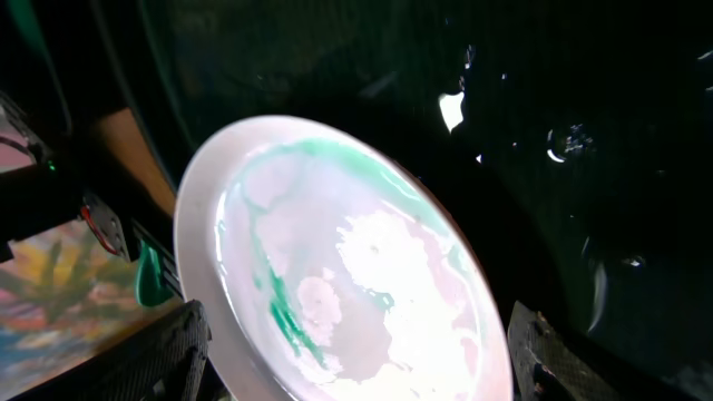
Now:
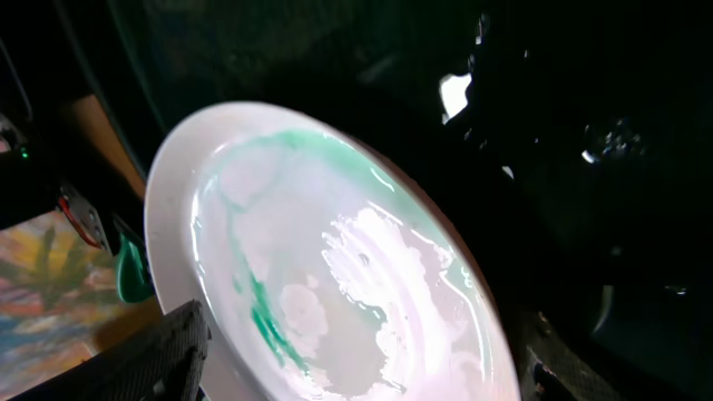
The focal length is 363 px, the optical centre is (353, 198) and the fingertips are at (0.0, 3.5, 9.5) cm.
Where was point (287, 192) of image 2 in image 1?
[306, 194]
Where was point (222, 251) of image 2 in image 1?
[244, 250]
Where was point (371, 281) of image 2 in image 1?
[380, 269]
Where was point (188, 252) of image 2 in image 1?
[212, 253]
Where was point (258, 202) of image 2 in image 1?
[280, 204]
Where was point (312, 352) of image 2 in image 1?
[327, 340]
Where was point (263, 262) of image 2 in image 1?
[283, 258]
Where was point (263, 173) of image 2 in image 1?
[284, 178]
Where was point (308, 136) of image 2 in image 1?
[325, 144]
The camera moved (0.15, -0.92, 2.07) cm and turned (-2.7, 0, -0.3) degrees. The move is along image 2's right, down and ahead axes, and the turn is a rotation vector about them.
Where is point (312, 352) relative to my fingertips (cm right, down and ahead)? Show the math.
In image 1: (327, 340)
Lens distortion: small
Corrected for the turn = (327, 340) rotated by (2.7, 0, 0.3) degrees = (327, 320)
Shift in y = 320 - 352 = -32 px
Pixels from centre = 320 - 198 = 122 px
Depth = (focal length * move down - pixels from centre * move ahead) / shift = (363 * (-0.92) - 122 * 2.07) / (-32) = (-333.96 - 252.54) / (-32) = -586.5 / (-32) = 18.3 cm
Right of the camera = (x - centre x) * depth / focal length = (312 - 353) * 18.3 / 363 = -2.1 cm
Down from the camera = (y - centre y) * depth / focal length = (352 - 198) * 18.3 / 363 = 7.8 cm
Offset = (right, down, depth) - fingertips = (-2.1, 7.8, 18.3) - (0.0, 3.5, 9.5) = (-2.1, 4.3, 8.8) cm
Between the fingers? no
